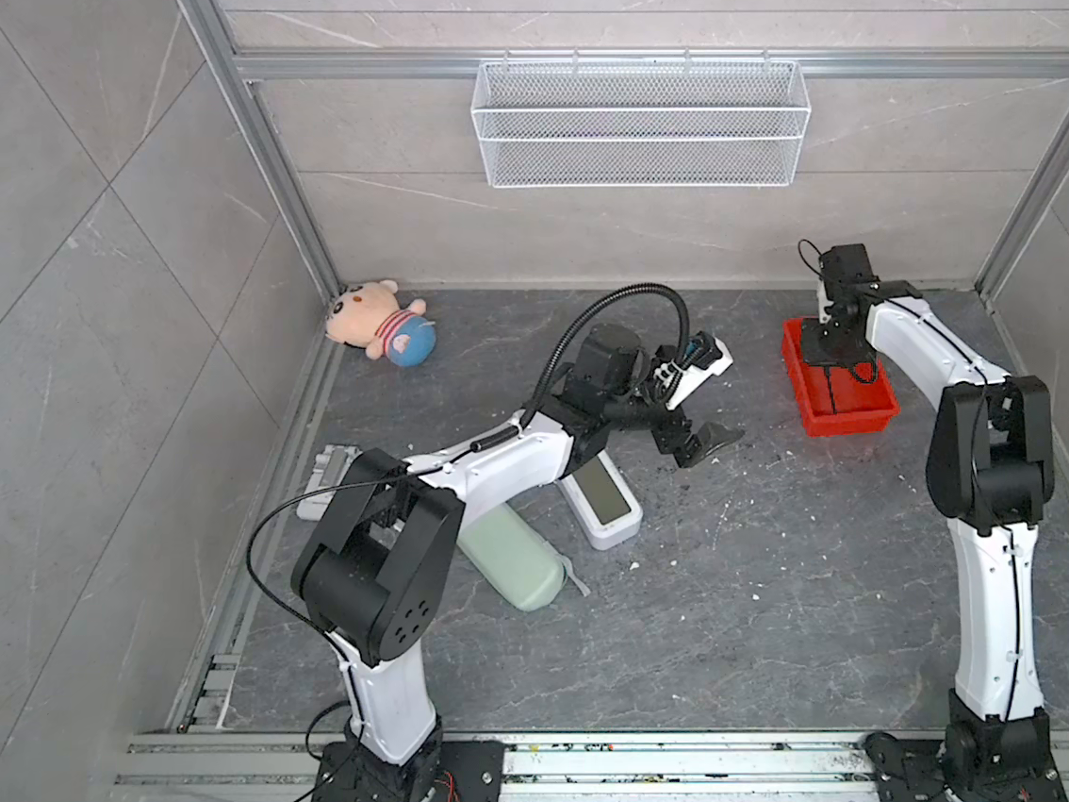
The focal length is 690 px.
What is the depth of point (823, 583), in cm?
89.6
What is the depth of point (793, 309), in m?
1.20
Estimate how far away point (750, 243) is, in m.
1.21
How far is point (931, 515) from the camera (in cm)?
95.8
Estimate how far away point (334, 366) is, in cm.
114.5
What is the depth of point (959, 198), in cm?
114.4
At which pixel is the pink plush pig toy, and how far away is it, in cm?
(372, 317), 109.0 cm
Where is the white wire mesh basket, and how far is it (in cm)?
(533, 133), 90.2 cm
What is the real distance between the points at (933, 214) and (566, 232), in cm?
62.5
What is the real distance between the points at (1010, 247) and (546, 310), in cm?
80.7
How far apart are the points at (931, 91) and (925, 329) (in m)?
0.46
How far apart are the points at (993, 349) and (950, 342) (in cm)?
54.2
